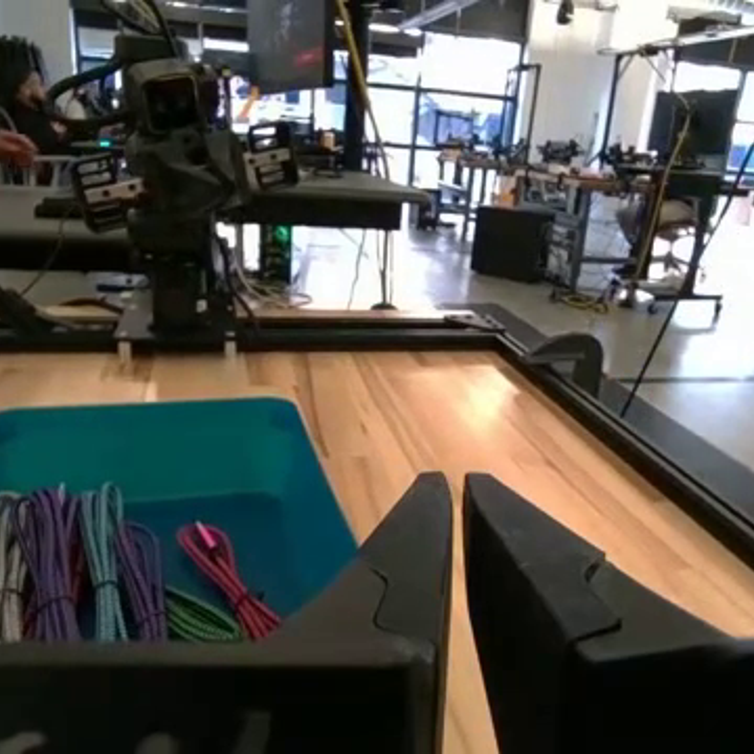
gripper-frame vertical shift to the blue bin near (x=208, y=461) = down 172 millimeters
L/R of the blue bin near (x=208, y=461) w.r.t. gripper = left
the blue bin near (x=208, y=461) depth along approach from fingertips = 342 millimeters
